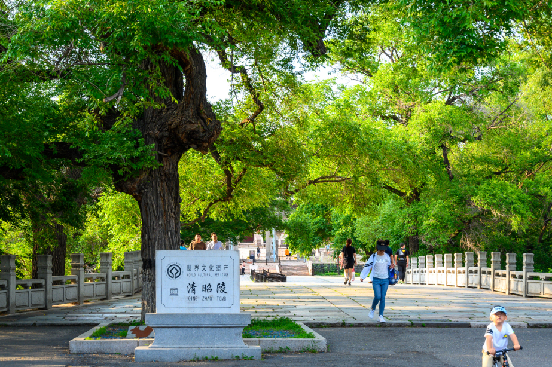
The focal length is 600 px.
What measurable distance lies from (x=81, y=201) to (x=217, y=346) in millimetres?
11960

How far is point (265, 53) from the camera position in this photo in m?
15.5

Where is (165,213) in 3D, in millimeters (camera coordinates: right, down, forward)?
(-2291, 617, 12545)

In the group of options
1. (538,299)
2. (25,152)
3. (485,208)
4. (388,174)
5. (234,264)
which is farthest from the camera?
(485,208)

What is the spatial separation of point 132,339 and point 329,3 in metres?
8.21

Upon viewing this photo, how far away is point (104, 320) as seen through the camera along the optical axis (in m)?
14.3

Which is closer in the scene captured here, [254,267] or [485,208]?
[485,208]

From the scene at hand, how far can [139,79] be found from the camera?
10.7 meters

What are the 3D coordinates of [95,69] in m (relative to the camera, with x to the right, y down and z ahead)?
(-3.14, -1.99, 10.48)

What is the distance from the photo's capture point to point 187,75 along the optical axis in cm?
1228

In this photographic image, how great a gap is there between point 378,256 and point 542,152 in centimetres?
2295

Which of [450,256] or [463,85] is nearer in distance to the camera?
[463,85]

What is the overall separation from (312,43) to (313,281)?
3022 cm

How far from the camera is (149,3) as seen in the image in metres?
9.27

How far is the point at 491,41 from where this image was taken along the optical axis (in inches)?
378

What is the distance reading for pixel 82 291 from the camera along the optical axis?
19.2 meters

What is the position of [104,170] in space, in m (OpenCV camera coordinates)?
(-3.36, -0.25, 11.78)

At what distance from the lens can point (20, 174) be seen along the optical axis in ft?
43.6

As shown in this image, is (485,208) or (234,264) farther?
(485,208)

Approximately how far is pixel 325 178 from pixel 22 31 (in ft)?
53.3

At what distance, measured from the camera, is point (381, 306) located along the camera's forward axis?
43.6ft

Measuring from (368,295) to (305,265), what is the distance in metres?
54.7

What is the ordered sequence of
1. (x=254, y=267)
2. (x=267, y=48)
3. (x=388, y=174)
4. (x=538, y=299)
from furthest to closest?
1. (x=254, y=267)
2. (x=388, y=174)
3. (x=538, y=299)
4. (x=267, y=48)
